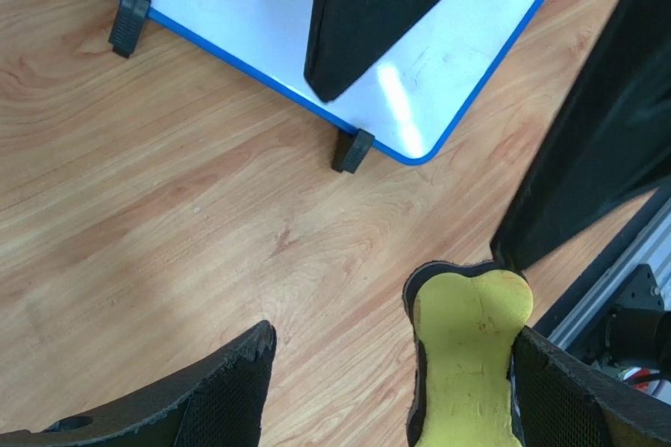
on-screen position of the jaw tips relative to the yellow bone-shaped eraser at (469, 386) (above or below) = above
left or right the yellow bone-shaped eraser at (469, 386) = right
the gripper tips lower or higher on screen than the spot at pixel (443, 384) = higher
